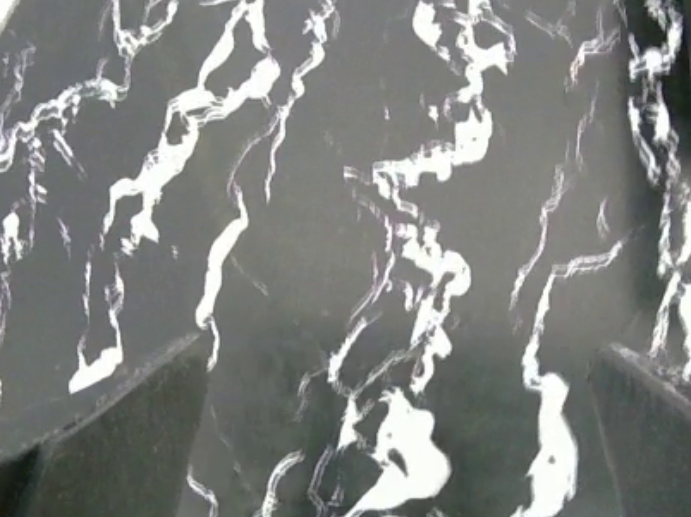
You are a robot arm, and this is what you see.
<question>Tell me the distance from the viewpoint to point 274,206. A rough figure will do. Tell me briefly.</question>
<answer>30cm from the camera.</answer>
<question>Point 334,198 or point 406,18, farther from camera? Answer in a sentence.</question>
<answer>Point 406,18 is further.</answer>
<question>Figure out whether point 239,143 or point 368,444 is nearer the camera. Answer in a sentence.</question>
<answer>Point 368,444 is nearer the lens.</answer>
